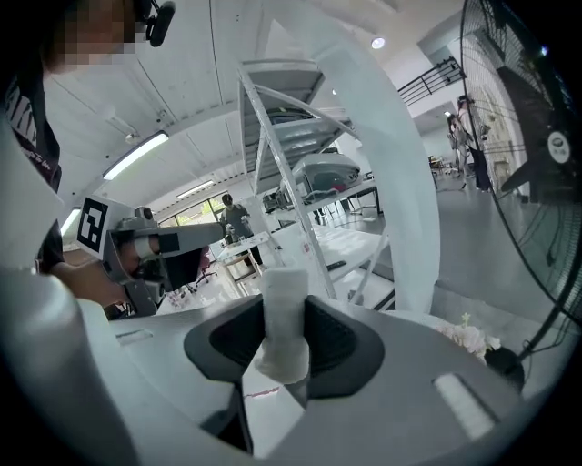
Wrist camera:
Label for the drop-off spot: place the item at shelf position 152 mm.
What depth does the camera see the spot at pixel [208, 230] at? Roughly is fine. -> 151 mm
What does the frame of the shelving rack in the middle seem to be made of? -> Metal, by the look of it
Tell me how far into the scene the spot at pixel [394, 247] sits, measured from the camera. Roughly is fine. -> 674 mm
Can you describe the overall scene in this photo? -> This is a wide fisheye view of a bright indoor workspace with a white ceiling and long lights. A gripper in the foreground holds a whitish object between two dark fingers, with a metal shelving rack behind it. A large black fan stands on the right, and a few people are in the background.
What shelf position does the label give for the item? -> 152 mm
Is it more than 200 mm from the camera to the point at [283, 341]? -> no
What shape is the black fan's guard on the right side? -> The fan's guard is round.
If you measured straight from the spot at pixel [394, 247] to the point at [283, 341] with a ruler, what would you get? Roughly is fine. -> 839 mm
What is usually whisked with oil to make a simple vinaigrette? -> Vinegar
